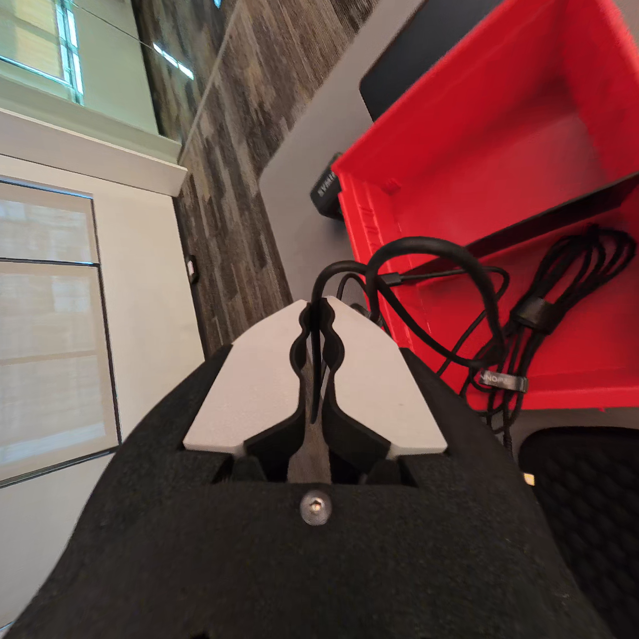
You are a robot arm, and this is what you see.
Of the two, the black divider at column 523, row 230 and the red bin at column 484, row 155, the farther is the red bin.
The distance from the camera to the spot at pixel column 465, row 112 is 26 centimetres.
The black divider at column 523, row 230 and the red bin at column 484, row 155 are 12 centimetres apart.
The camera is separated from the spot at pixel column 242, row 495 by 5 centimetres.
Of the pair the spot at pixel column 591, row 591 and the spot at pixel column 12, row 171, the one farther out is the spot at pixel column 12, row 171.
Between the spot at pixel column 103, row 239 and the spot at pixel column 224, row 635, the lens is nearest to the spot at pixel column 224, row 635.
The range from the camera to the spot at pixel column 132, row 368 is 219 centimetres.
